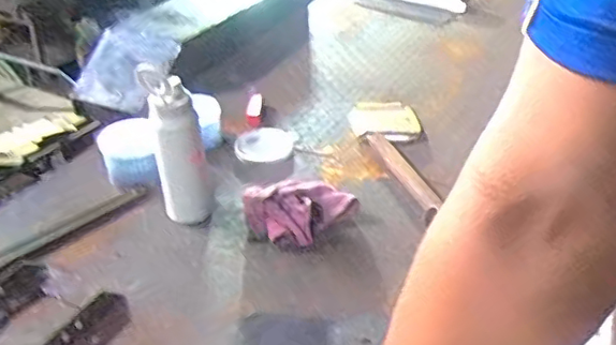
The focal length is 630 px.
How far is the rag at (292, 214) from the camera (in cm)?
109.4
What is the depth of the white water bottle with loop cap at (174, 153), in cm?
105.9
